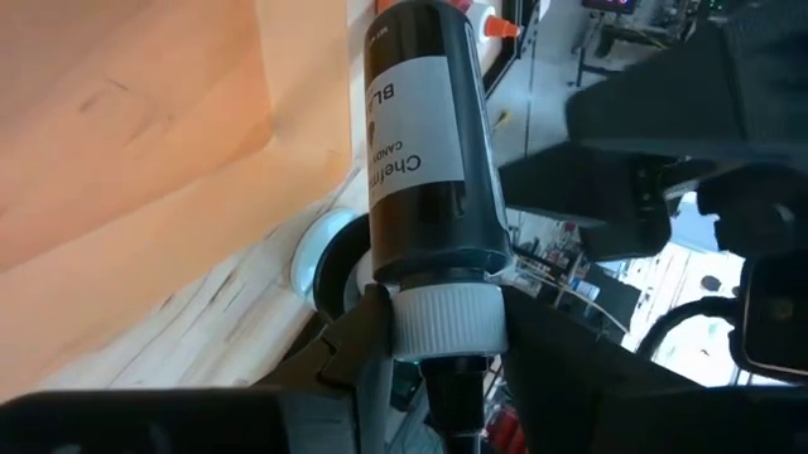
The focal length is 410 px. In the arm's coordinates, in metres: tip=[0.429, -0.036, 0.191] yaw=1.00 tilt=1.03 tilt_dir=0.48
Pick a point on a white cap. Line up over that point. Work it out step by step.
White cap: pixel (447, 314)
Where the gripper would land: (66, 90)
Error right in the image ≈ -0.012 m, ignoring height (the point only appears right of the landing spot because of the viewpoint)
Error up in the image ≈ 0.015 m, ignoring height (the point only appears below the landing spot because of the viewpoint)
Image right, in the arm's axes = (cos(yaw), sin(yaw)) = (cos(1.00), sin(1.00)) = (0.540, 0.841)
Image up, in the arm's axes = (-sin(yaw), cos(yaw)) = (-0.841, 0.540)
Move = error right * image right + error up * image up = -0.012 * (0.540, 0.841) + 0.015 * (-0.841, 0.540) = (-0.019, -0.002) m
Goal = tip + move = (0.429, -0.036) + (-0.019, -0.002) = (0.410, -0.038) m
Distance to move = sqrt((-0.019)^2 + (-0.002)^2) = 0.019 m
Lined up before moving (within 0.02 m)? 0.019 < 0.02, so yes
